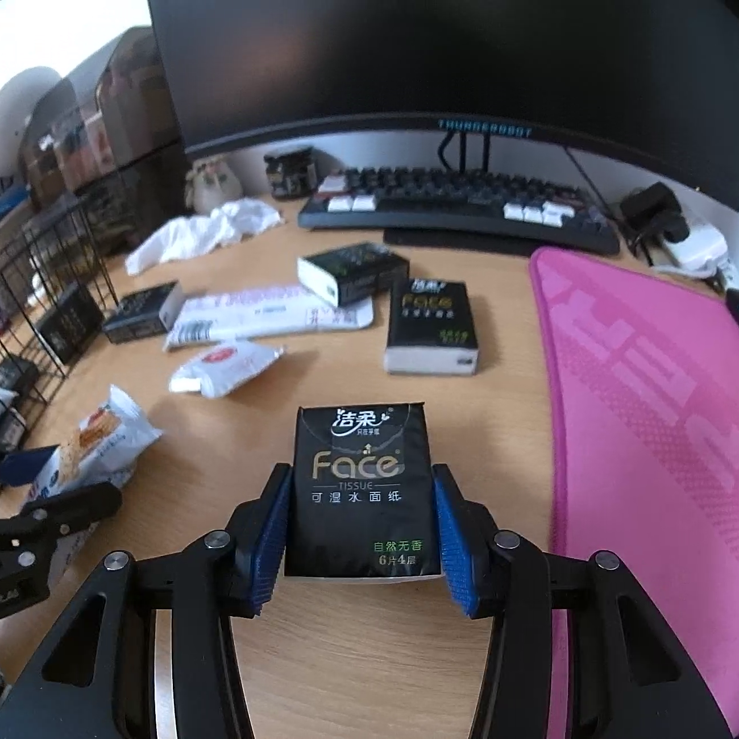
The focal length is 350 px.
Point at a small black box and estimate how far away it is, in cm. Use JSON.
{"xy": [343, 275], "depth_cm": 21.7}
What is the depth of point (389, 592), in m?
0.122
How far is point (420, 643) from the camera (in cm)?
10.7
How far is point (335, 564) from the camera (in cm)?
9.4
